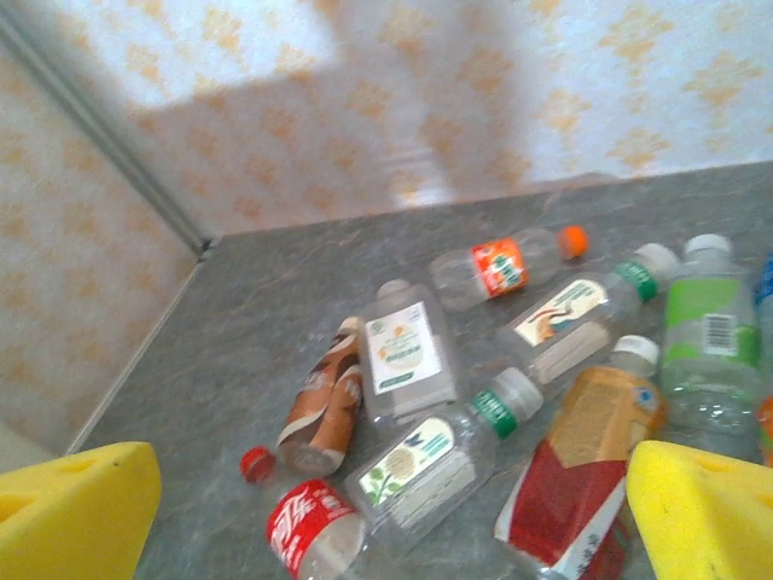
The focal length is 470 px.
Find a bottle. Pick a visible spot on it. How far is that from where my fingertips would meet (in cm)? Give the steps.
Where the fingertips would meet: pixel (393, 463), depth: about 9.3 cm
Bottle: pixel (474, 274), depth: about 46.0 cm
Forward = object depth - fingertip depth = 46.0 - 9.3 = 36.7 cm
Right of the fingertips: about 8.0 cm
Down from the fingertips: about -4.6 cm
Total distance = sqrt(forward^2 + right^2 + down^2) = sqrt(36.7^2 + 8.0^2 + (-4.6)^2) = 37.8 cm
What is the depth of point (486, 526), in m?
0.350
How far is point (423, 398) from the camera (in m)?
0.383
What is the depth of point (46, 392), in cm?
64.3
